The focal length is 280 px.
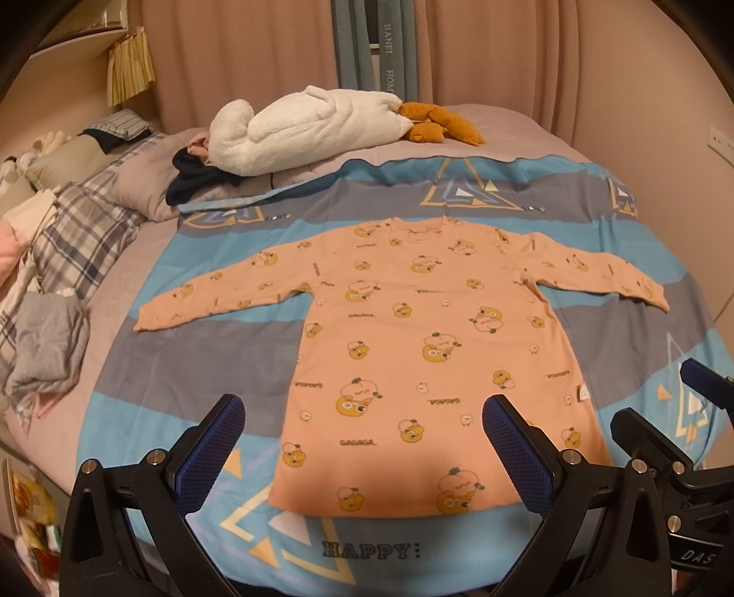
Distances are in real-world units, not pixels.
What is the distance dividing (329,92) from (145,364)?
0.717 meters

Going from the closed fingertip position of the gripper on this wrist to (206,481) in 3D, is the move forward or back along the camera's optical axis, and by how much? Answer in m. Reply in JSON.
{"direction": "back", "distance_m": 0.059}

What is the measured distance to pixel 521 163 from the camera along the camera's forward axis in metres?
0.538

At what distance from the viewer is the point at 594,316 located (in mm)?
329

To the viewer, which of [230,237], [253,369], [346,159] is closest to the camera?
[253,369]

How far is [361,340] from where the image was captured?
33.5cm

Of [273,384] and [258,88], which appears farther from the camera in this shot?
[258,88]

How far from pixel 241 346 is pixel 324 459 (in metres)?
0.190

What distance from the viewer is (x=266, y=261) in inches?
18.18

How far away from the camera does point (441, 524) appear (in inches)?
7.77

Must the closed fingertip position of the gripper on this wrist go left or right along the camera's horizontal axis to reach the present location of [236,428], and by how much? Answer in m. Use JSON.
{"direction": "left", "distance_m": 0.052}

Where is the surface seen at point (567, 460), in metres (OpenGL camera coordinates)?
(0.062, -0.045, -0.062)

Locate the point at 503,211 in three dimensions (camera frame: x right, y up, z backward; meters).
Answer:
(0.292, 0.220, -0.523)

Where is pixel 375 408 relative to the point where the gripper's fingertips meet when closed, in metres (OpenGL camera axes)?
(0.010, -0.061, -0.151)

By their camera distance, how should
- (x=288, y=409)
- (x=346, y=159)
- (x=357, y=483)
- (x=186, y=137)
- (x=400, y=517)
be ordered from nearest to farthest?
(x=400, y=517) → (x=357, y=483) → (x=288, y=409) → (x=346, y=159) → (x=186, y=137)

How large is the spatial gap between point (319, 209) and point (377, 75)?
981mm

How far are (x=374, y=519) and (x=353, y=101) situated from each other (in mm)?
813

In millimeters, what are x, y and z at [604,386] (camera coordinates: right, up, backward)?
(308, -92, -261)

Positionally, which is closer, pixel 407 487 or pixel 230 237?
pixel 407 487

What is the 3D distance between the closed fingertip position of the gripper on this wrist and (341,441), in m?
0.160

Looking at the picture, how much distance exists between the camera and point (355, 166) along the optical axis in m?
0.583

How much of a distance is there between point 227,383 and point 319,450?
0.484ft

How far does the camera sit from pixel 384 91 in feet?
3.348

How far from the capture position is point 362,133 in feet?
1.981

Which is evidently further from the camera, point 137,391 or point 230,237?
point 230,237

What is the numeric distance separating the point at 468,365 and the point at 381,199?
0.418 metres

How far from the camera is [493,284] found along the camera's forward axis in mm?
382
